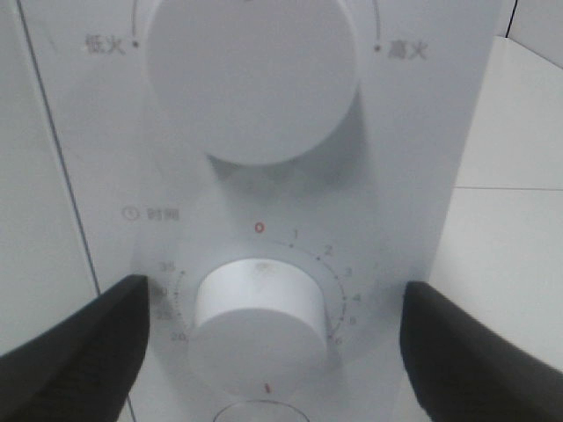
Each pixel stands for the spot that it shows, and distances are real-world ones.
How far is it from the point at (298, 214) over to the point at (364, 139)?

2.5 cm

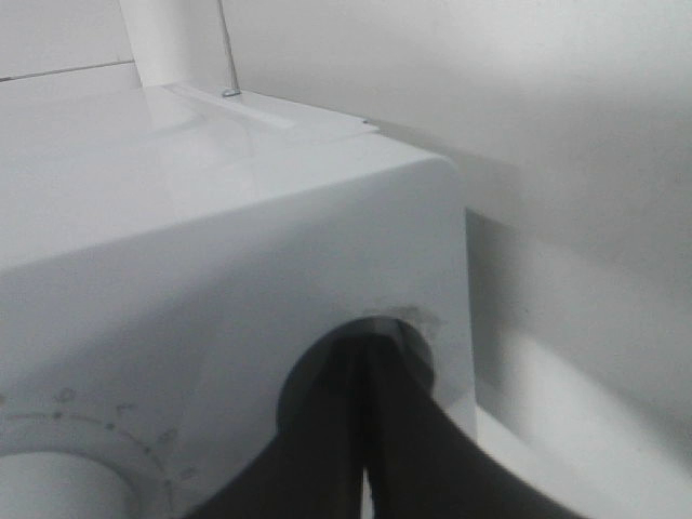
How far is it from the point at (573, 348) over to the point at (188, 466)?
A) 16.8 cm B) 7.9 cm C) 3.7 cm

B) 7.9 cm

